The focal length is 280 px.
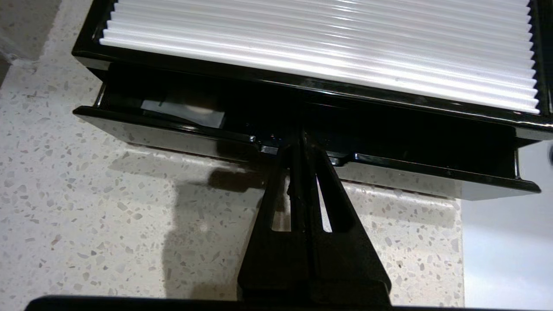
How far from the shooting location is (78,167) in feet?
0.58

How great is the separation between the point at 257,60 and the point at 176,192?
0.324ft

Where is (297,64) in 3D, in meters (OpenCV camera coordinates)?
(0.009, -0.040, 0.121)

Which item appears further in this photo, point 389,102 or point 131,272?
point 131,272

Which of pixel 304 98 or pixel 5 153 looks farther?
pixel 5 153

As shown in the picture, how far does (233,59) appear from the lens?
12.0cm

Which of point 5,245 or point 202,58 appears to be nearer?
point 202,58

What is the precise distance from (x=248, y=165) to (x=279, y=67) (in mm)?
75

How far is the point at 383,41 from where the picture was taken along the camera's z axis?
0.13 metres

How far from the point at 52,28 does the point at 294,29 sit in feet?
0.63

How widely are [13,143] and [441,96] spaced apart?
0.817 ft

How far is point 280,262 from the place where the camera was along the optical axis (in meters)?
0.07

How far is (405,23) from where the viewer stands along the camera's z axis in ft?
0.42

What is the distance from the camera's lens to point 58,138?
180 mm

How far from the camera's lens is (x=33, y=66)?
0.19 meters

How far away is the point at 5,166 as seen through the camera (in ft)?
0.57

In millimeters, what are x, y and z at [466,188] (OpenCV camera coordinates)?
(92, 15, 134)
